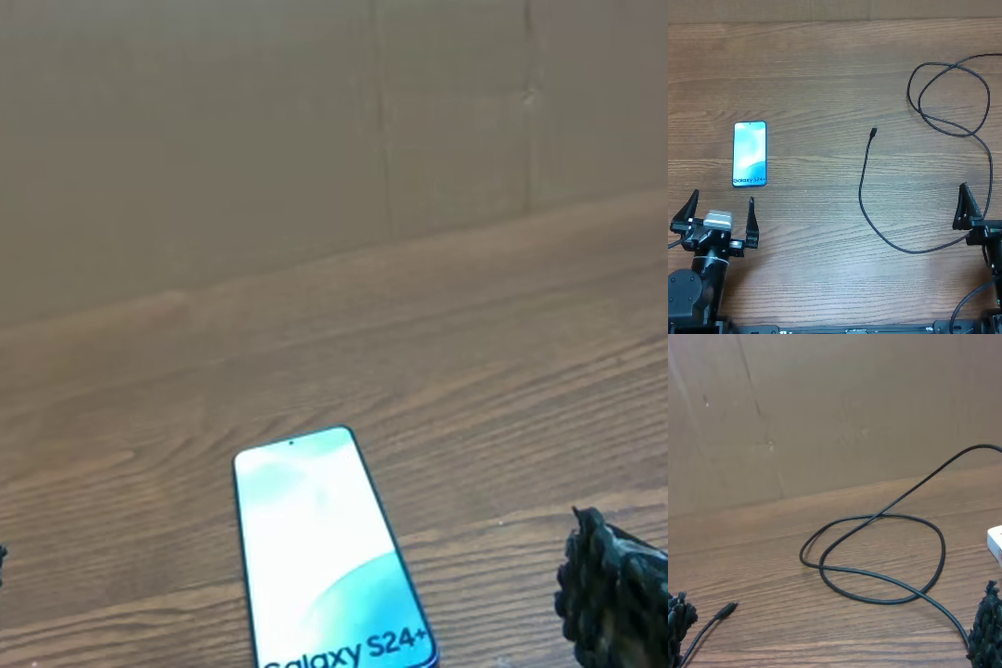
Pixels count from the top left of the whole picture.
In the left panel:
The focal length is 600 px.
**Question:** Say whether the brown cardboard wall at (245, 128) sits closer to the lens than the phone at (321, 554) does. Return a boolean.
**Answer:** False

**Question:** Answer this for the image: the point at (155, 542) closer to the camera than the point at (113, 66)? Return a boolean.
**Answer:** True

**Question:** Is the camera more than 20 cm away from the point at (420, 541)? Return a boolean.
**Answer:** True

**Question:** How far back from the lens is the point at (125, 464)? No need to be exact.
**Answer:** 38 cm

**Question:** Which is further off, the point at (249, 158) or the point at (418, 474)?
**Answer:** The point at (249, 158)

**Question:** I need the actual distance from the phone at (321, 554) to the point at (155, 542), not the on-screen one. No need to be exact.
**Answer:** 10 cm

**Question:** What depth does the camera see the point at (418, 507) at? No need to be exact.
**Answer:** 32 cm

